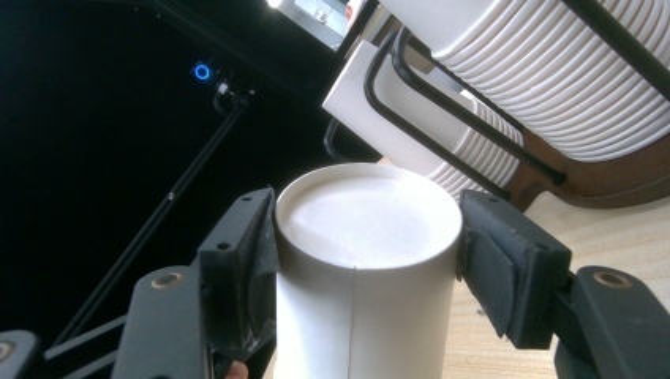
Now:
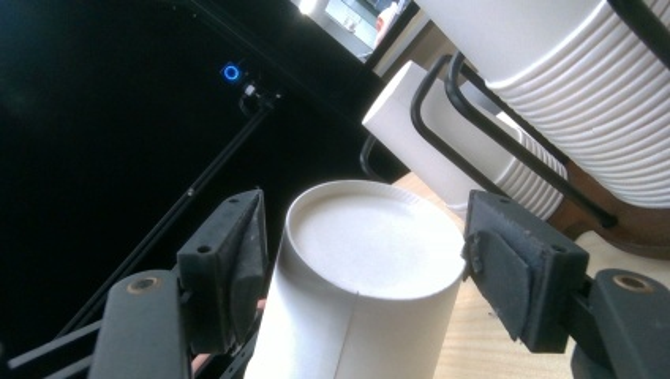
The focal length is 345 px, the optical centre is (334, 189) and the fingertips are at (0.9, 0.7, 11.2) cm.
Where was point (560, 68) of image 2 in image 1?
[492, 31]
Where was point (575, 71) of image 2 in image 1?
[507, 34]
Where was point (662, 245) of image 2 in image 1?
[604, 195]
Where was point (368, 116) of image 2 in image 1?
[327, 98]
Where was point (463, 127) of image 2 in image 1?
[418, 101]
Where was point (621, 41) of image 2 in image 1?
[543, 1]
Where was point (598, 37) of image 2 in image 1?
out of view
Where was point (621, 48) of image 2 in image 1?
[544, 7]
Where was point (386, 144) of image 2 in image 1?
[345, 123]
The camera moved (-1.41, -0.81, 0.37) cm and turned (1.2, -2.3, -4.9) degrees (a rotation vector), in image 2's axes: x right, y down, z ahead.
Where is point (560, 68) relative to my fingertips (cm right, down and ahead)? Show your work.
Same point in image 1: (492, 31)
Lens distortion: small
Corrected for the turn = (492, 31) rotated by (-1.2, 2.3, 4.9) degrees = (520, 51)
Parallax in x = 520 - 560 = -40 px
Pixels from centre = 520 - 334 = 186 px
Depth = (focal length · move right - pixels from centre · move ahead) / parallax = (345 · (-1.41) - 186 · 0.37) / (-40) = (-486.45 - 68.82) / (-40) = -555.27 / (-40) = 13.9 cm
Right of the camera = (x - centre x) · depth / focal length = (560 - 334) · 13.9 / 345 = 9.1 cm
Down from the camera = (y - centre y) · depth / focal length = (68 - 189) · 13.9 / 345 = -4.9 cm
From the fingertips = (right, down, depth) - fingertips = (9.1, -4.9, 13.9) - (0.9, 0.7, 11.2) = (8.2, -5.6, 2.7) cm
Between the fingers? no
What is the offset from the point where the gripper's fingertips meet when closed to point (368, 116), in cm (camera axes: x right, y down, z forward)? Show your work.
Same point in image 1: (327, 98)
Lens distortion: small
Corrected for the turn = (327, 98) rotated by (-1.2, 2.3, 4.9) degrees = (348, 106)
Parallax in x = 348 - 368 = -20 px
Pixels from centre = 348 - 334 = 14 px
Depth = (focal length · move right - pixels from centre · move ahead) / parallax = (345 · (-1.41) - 14 · 0.37) / (-20) = (-486.45 - 5.18) / (-20) = -491.63 / (-20) = 24.6 cm
Right of the camera = (x - centre x) · depth / focal length = (368 - 334) · 24.6 / 345 = 2.4 cm
Down from the camera = (y - centre y) · depth / focal length = (116 - 189) · 24.6 / 345 = -5.2 cm
From the fingertips = (right, down, depth) - fingertips = (2.4, -5.2, 24.6) - (0.9, 0.7, 11.2) = (1.5, -5.9, 13.4) cm
Between the fingers? no
